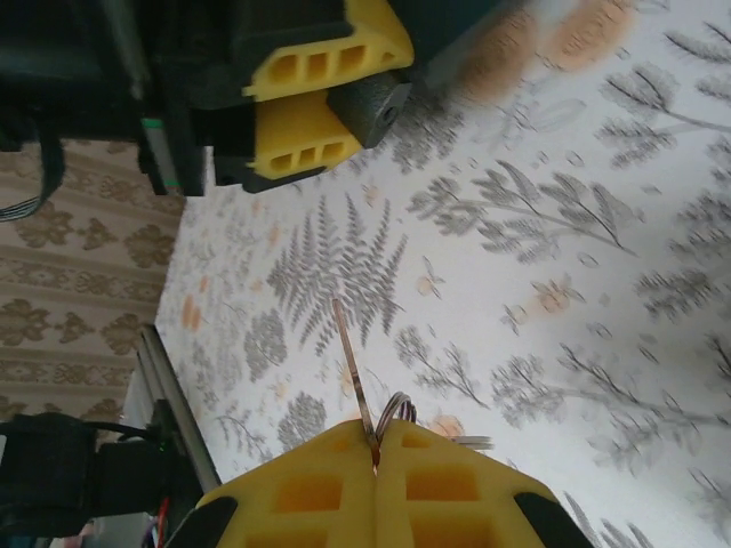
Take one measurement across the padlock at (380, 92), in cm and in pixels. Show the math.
Physical size ≈ 3.0 cm
Edges: (344, 125), (402, 74)
Size in the image = √((402 − 344)² + (125 − 74)²) = 77 px
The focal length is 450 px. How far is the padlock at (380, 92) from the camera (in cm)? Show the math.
Depth = focal length × physical size ÷ size in the image = 450 × 3.0 ÷ 77 = 17.5 cm
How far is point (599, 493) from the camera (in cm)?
12.8
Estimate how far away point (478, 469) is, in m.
0.070
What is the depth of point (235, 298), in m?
0.391
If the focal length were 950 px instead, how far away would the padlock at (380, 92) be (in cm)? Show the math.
Depth = focal length × physical size ÷ size in the image = 950 × 3.0 ÷ 77 = 37.0 cm
